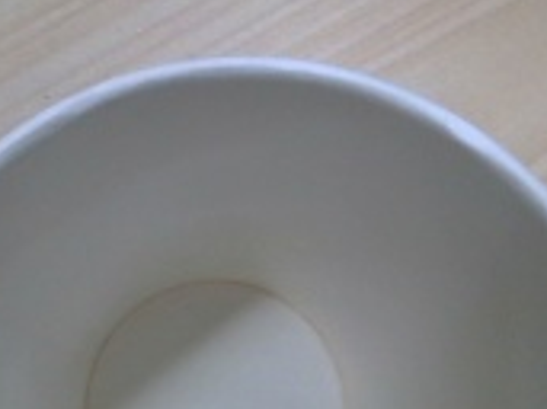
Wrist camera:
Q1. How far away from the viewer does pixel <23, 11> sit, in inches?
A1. That's 6.9 inches.

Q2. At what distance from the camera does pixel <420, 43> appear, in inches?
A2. I'd say 7.5 inches.

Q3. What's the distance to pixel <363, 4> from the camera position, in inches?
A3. I'd estimate 7.5 inches.

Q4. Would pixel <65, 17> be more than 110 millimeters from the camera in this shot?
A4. yes

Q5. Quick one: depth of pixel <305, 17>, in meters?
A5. 0.188 meters from the camera.

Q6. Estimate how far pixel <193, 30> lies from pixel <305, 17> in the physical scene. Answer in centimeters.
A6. Looks like 2.9 centimeters.

